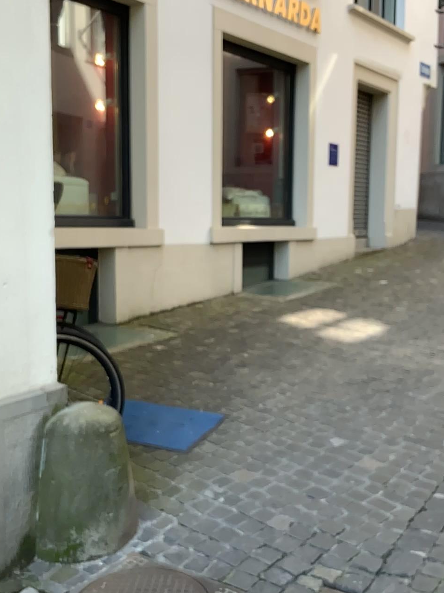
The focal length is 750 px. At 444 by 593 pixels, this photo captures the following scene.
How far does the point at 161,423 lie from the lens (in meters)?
4.05

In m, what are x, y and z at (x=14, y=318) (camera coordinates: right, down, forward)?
(-0.76, 0.08, 2.73)

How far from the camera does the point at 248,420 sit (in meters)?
4.16

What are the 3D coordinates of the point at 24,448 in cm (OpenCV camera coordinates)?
(-73, 56, 277)

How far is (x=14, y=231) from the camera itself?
2719mm

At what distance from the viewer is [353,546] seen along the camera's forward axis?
2.87 meters

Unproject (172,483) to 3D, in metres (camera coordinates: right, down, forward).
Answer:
(-0.23, 0.86, 3.43)

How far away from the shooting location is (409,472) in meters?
3.49

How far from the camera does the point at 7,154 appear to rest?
8.75 ft

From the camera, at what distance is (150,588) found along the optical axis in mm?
2621

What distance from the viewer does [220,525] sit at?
3.05 metres

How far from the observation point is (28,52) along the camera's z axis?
8.71ft
